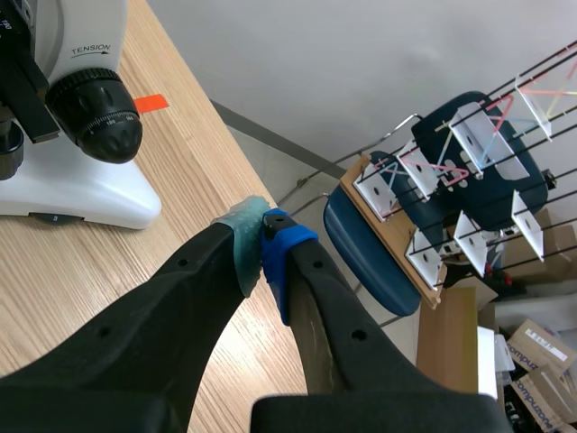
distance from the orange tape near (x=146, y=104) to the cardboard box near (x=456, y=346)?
62.9 inches.
